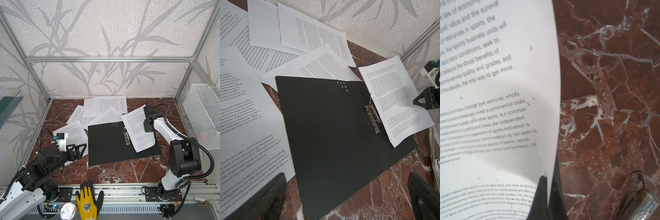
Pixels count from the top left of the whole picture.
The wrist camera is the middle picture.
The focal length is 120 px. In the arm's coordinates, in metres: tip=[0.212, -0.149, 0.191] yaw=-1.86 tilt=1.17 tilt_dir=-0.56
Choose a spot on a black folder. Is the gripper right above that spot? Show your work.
Black folder: pixel (333, 124)
Spot straight below the gripper: (290, 194)
Error right in the picture: about 0.075 m
Error up in the picture: about 0.155 m
Picture right, in the arm's axes = (cos(yaw), sin(yaw)) = (cos(-1.86), sin(-1.86)) = (-0.285, -0.958)
Picture up, in the arm's axes = (-sin(yaw), cos(yaw)) = (0.958, -0.285)
Move = error right * picture right + error up * picture up = 0.075 * (-0.285, -0.958) + 0.155 * (0.958, -0.285) = (0.127, -0.116) m
Target = tip + move = (0.212, -0.149) + (0.127, -0.116) = (0.339, -0.265) m
Distance to move = sqrt(0.127^2 + (-0.116)^2) = 0.172 m
Lined up (within 0.02 m)? 0.172 >= 0.02, so no
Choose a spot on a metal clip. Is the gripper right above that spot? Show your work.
Metal clip: pixel (371, 118)
Spot straight below the gripper: (290, 194)
Error right in the picture: about 0.216 m
Error up in the picture: about 0.214 m
Picture right, in the arm's axes = (cos(yaw), sin(yaw)) = (cos(-1.86), sin(-1.86)) = (-0.285, -0.958)
Picture up, in the arm's axes = (-sin(yaw), cos(yaw)) = (0.958, -0.285)
Move = error right * picture right + error up * picture up = 0.216 * (-0.285, -0.958) + 0.214 * (0.958, -0.285) = (0.143, -0.268) m
Target = tip + move = (0.212, -0.149) + (0.143, -0.268) = (0.355, -0.417) m
Distance to move = sqrt(0.143^2 + (-0.268)^2) = 0.304 m
Lined up (within 0.02 m)? 0.304 >= 0.02, so no
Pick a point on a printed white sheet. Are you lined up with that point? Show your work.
Printed white sheet: pixel (396, 99)
Spot straight below the gripper: (290, 194)
Error right in the picture: about 0.293 m
Error up in the picture: about 0.283 m
Picture right, in the arm's axes = (cos(yaw), sin(yaw)) = (cos(-1.86), sin(-1.86)) = (-0.285, -0.958)
Picture up, in the arm's axes = (-sin(yaw), cos(yaw)) = (0.958, -0.285)
Move = error right * picture right + error up * picture up = 0.293 * (-0.285, -0.958) + 0.283 * (0.958, -0.285) = (0.188, -0.361) m
Target = tip + move = (0.212, -0.149) + (0.188, -0.361) = (0.400, -0.510) m
Distance to move = sqrt(0.188^2 + (-0.361)^2) = 0.407 m
Lined up (within 0.02 m)? 0.407 >= 0.02, so no
